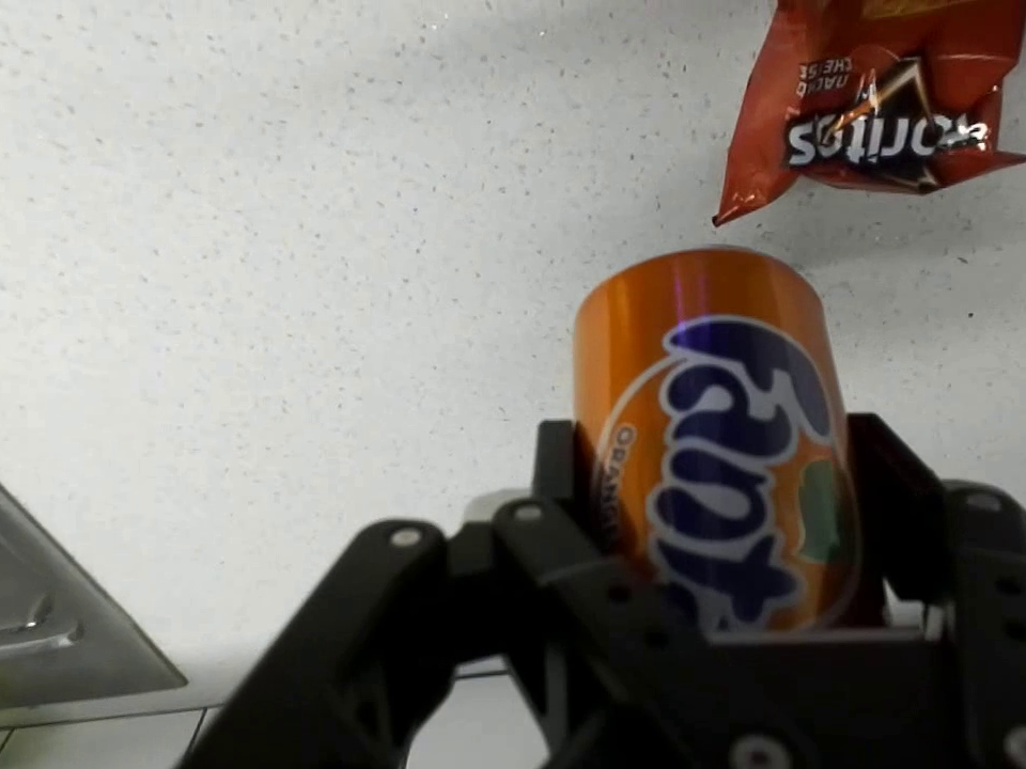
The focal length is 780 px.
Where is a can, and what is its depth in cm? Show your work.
Location: (713, 426)
Endpoints: (576, 459), (848, 428)
Size in pixels = √((848 - 576)² + (459 - 428)²) = 274 px
Physical size ≈ 5.1 cm
Depth = focal length · physical size / size in pixels = 780 · 5.1 / 274 = 14.5 cm
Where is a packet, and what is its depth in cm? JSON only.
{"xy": [877, 100], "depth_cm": 29.5}
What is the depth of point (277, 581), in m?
0.578
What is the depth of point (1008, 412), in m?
0.462
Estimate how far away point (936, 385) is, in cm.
45.0
